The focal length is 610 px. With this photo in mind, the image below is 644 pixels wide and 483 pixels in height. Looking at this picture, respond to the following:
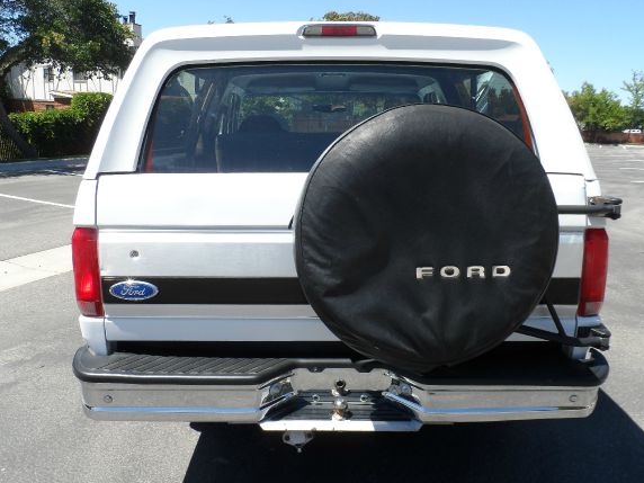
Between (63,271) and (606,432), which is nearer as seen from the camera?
(606,432)

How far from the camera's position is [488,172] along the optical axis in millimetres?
2027

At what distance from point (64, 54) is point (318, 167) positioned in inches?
855

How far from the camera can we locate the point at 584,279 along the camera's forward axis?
239cm

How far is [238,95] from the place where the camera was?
364 centimetres

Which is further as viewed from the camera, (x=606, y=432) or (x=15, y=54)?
(x=15, y=54)

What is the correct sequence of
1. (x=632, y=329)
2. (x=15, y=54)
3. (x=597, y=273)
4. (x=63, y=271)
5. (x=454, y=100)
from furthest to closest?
(x=15, y=54) > (x=63, y=271) > (x=632, y=329) > (x=454, y=100) > (x=597, y=273)

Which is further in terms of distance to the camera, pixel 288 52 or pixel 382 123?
pixel 288 52

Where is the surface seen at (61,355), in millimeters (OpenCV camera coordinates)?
(-1946, 848, 4550)

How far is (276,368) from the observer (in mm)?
2324

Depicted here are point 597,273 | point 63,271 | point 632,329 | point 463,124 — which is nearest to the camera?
point 463,124

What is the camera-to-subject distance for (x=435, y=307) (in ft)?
6.78

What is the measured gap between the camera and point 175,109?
9.38 feet

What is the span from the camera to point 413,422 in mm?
2336

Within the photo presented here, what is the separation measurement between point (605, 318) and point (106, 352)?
180 inches

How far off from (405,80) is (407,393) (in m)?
1.68

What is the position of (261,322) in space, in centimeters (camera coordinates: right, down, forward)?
(-24, 32, 242)

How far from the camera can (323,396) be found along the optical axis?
239 cm

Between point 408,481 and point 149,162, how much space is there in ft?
6.32

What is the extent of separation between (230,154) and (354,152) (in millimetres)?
971

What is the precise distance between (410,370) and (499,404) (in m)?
0.38

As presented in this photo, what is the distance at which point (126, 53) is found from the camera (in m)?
24.0

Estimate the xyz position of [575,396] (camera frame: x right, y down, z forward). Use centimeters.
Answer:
(96, 59, 230)
